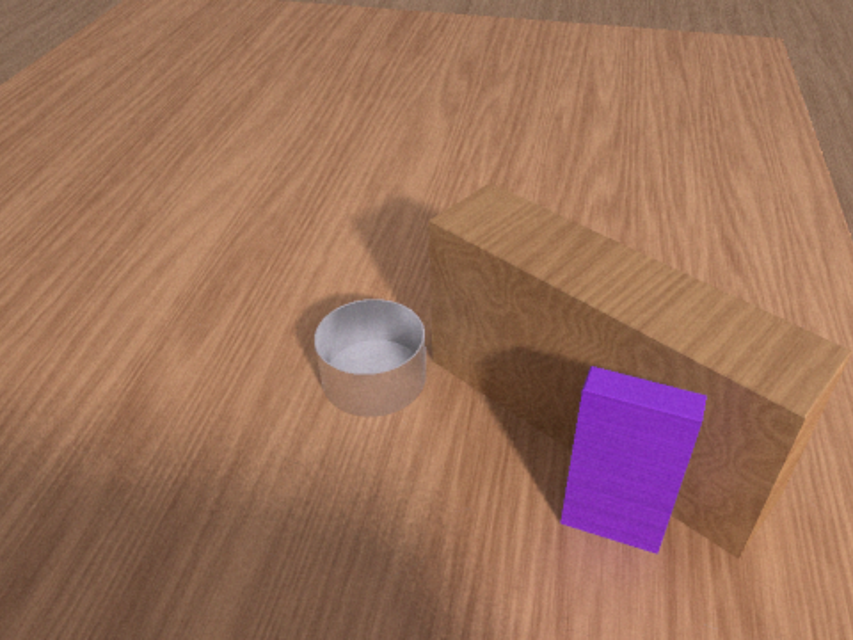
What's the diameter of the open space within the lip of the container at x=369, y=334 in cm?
6.8
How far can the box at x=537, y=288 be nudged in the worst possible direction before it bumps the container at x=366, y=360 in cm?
0.7
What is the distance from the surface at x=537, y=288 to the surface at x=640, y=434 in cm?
9.9
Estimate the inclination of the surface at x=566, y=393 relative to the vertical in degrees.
0
